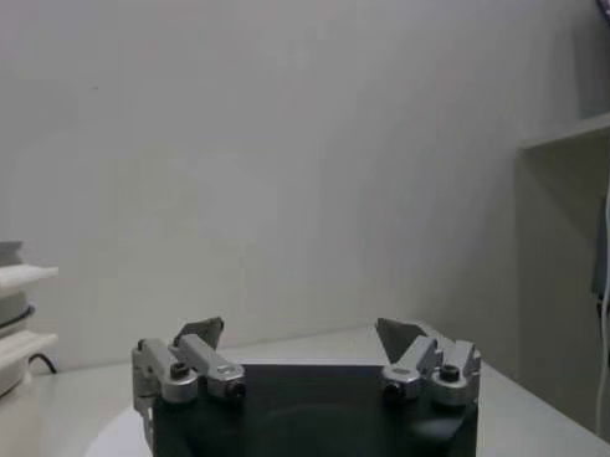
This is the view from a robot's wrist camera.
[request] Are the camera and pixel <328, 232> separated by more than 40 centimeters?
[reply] Yes
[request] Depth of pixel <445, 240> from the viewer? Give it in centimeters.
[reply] 69.8 centimeters
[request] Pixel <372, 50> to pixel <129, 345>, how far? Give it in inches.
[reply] 24.6 inches
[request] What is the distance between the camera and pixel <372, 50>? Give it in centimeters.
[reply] 67.5 centimeters
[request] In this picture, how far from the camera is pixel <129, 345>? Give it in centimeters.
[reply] 65.8 centimeters
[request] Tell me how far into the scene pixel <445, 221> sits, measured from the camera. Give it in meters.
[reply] 0.697 meters
